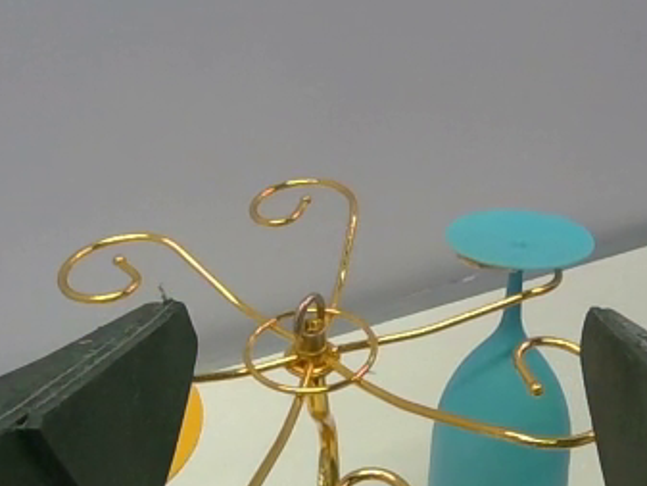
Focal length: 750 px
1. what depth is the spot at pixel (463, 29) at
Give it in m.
Depth: 0.734 m.
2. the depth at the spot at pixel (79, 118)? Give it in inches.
26.2 in from the camera.
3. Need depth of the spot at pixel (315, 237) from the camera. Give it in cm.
Roughly 80.6 cm.
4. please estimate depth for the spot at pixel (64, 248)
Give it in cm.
About 72.4 cm from the camera.
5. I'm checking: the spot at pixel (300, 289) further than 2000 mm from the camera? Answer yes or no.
No.
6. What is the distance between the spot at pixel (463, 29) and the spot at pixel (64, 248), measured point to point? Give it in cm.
About 43.5 cm.
